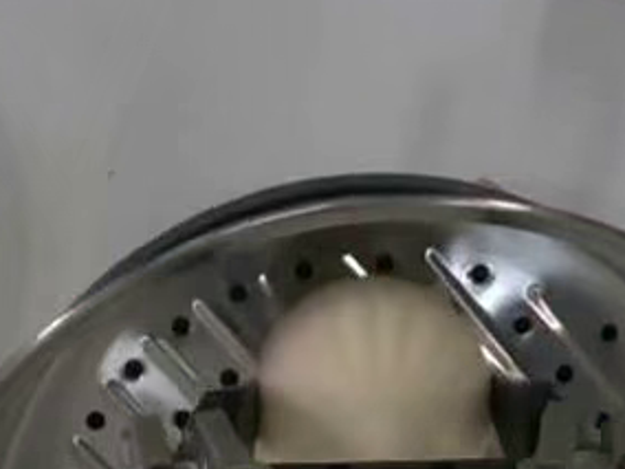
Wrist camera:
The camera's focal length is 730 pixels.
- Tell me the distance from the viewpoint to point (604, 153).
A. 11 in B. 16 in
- B. 16 in
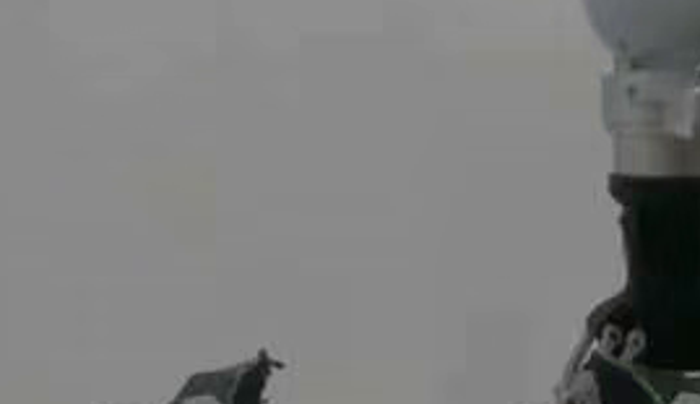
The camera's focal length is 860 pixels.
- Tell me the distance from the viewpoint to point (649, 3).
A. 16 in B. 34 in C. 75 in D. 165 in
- A. 16 in
